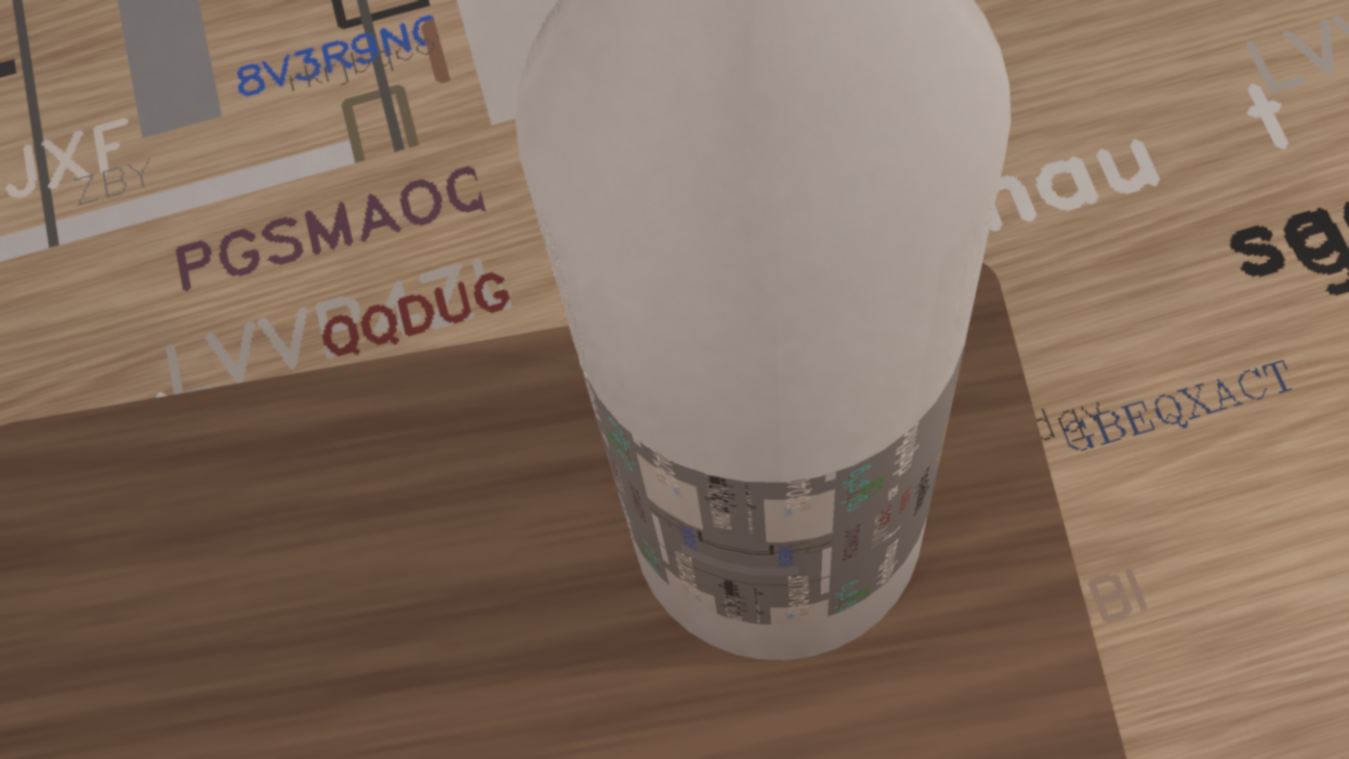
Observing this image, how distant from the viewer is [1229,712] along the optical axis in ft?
1.590

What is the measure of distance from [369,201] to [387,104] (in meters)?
0.038

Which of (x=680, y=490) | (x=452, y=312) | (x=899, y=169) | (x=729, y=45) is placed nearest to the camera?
(x=729, y=45)

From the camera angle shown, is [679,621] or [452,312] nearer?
[679,621]

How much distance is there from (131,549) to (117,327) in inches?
3.07

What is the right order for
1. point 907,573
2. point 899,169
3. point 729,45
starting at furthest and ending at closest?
point 907,573 > point 899,169 > point 729,45

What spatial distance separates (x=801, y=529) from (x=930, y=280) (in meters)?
0.108

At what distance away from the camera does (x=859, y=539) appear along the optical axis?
0.409 m

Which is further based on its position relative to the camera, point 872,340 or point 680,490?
point 680,490

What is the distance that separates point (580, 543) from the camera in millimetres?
517

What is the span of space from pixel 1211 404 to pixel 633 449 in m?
0.229

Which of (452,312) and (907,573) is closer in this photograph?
(907,573)

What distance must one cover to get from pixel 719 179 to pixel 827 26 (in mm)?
30

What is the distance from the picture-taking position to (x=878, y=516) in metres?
0.400

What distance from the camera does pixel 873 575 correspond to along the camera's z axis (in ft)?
1.466

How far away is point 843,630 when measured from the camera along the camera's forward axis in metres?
0.483

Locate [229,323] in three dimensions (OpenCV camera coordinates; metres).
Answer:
(-0.145, -0.018, 0.555)

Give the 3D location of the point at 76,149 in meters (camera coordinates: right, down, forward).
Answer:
(-0.206, -0.079, 0.586)

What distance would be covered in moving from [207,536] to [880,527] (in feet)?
0.744

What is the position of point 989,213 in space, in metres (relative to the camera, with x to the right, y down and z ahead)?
(0.056, -0.030, 0.304)

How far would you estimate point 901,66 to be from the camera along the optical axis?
26.6 cm

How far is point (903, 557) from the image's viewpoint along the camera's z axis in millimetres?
459

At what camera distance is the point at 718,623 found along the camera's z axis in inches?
18.68
